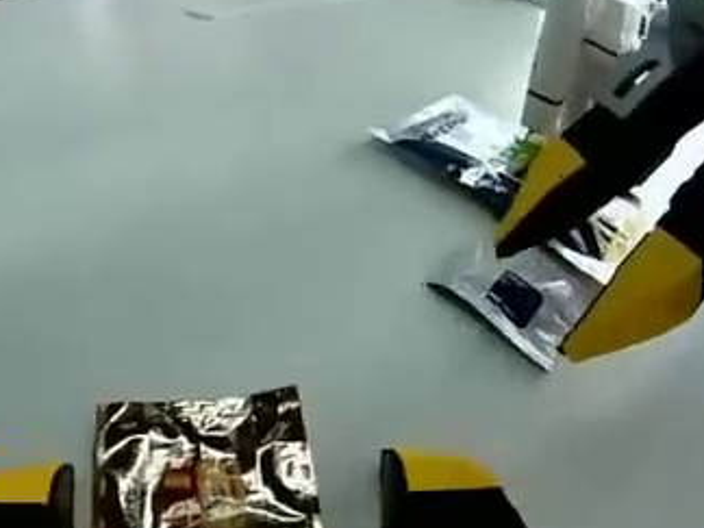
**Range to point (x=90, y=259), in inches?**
6.5 inches

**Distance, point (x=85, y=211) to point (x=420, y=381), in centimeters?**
16.3 centimeters

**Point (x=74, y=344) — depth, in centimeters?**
13.7 centimeters

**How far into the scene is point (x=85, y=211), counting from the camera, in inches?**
7.3 inches

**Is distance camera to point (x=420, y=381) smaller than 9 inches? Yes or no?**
Yes

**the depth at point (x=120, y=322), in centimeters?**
14.8 centimeters

